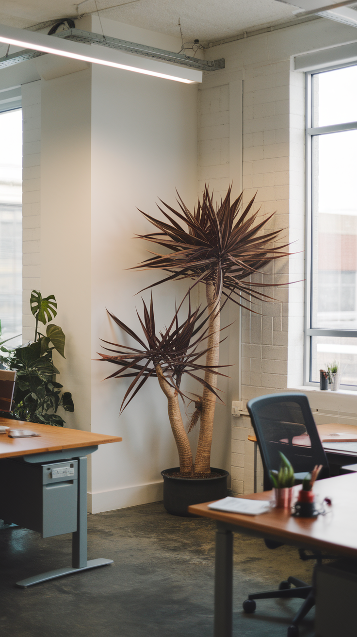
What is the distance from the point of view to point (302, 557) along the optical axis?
10.9 feet

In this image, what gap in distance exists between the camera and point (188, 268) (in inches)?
193

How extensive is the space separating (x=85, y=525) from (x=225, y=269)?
82.5 inches

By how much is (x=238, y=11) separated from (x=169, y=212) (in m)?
1.61

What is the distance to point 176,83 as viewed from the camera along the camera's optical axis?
5.61m

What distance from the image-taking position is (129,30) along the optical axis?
5219 mm

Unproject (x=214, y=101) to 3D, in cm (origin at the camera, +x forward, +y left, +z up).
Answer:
(566, -31, 185)

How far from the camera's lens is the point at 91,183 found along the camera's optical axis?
16.4ft

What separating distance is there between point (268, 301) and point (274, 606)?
2461mm

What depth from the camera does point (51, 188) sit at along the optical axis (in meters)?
5.33

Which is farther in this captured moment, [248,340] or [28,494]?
[248,340]

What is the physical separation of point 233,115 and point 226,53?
1.81 feet

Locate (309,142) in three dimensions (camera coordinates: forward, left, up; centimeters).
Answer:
(521, -103, 138)

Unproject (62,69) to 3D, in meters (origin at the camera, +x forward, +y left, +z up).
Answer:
(5.11, 0.89, 1.92)

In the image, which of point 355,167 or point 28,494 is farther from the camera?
point 355,167

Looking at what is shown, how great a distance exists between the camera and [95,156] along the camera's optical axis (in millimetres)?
5023

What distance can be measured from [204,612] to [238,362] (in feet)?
7.97

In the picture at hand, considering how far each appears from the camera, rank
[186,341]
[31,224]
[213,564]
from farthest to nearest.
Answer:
[31,224] → [186,341] → [213,564]

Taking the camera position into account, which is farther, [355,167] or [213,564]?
[355,167]

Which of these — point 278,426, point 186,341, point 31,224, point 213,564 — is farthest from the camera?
point 31,224

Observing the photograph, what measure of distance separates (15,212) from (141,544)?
11.3ft

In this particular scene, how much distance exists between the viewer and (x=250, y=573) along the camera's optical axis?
12.5 ft

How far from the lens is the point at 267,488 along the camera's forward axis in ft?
10.3
